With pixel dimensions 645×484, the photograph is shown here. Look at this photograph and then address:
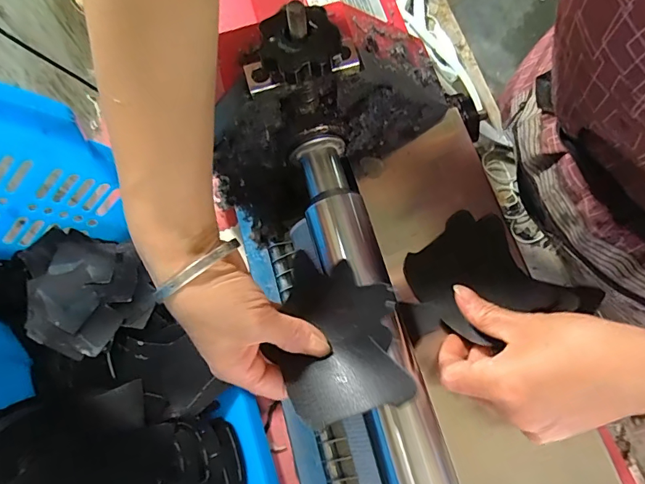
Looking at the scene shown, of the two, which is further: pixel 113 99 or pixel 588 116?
pixel 588 116

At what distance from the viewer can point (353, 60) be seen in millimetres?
268

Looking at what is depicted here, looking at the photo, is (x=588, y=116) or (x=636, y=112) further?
(x=588, y=116)

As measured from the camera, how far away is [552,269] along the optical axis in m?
0.51

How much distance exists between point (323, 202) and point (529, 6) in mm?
1586

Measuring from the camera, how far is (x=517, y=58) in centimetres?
145.5

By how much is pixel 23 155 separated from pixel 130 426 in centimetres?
27.1

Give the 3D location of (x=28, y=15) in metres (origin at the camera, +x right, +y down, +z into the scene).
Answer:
(-0.718, -0.553, 1.070)

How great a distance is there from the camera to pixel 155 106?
9.13 inches

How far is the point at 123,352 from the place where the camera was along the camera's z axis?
45.1 centimetres

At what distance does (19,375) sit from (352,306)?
0.38 meters

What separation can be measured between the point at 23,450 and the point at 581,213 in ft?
1.63

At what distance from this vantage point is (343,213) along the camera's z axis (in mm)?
294

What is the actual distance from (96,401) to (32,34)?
1044 millimetres

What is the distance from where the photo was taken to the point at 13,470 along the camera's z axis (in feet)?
1.10

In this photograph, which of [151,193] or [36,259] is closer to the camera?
[151,193]

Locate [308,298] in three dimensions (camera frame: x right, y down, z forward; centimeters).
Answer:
(-0.9, 3.8, 29.8)

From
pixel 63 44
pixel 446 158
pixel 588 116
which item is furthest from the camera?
pixel 63 44

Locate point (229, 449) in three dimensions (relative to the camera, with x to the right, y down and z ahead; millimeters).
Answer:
(-94, 210, 446)

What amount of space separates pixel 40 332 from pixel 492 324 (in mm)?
411

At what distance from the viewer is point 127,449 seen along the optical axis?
1.319ft

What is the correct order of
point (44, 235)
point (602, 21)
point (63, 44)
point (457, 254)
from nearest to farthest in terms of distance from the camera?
point (602, 21) < point (457, 254) < point (44, 235) < point (63, 44)

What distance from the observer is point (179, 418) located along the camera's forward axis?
0.43m
